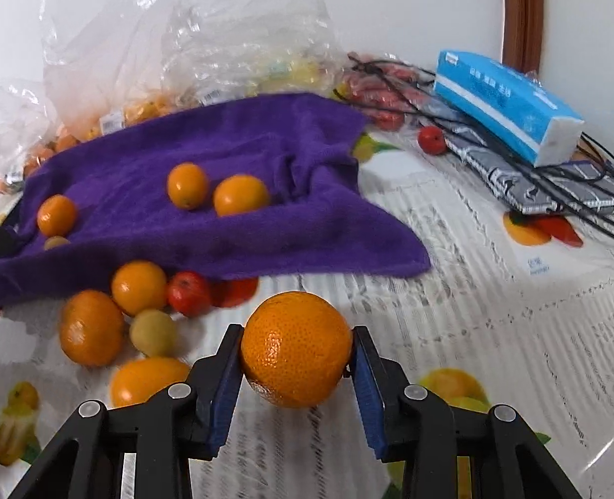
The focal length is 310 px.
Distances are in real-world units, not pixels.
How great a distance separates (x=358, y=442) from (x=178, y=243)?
0.131m

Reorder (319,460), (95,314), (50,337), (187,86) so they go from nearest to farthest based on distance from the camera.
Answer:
(319,460) → (95,314) → (50,337) → (187,86)

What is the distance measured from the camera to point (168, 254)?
0.157m

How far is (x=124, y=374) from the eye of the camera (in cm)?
10.6

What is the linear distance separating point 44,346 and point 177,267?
0.119 meters

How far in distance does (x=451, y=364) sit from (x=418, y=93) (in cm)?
28.0

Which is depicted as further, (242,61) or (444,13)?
(444,13)

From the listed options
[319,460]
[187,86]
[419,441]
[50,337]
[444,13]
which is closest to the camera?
[419,441]

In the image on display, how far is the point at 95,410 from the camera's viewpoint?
59 mm

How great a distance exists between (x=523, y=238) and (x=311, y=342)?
0.164m

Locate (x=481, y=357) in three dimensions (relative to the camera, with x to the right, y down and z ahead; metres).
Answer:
(0.085, 0.052, 0.125)

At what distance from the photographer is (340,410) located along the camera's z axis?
0.386ft

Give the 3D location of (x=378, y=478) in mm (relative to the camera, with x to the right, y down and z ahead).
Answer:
(29, 90, 94)

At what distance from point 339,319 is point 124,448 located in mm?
83

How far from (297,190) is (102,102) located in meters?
0.335

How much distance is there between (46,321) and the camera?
157mm

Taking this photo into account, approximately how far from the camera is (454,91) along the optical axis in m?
0.271

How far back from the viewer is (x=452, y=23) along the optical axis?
0.370 metres

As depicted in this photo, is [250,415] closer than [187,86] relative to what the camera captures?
Yes

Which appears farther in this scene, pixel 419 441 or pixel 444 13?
pixel 444 13

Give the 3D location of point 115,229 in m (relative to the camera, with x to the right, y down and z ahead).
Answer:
(-0.152, -0.016, 0.211)

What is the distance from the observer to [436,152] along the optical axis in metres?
0.250

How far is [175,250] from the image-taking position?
15.6cm
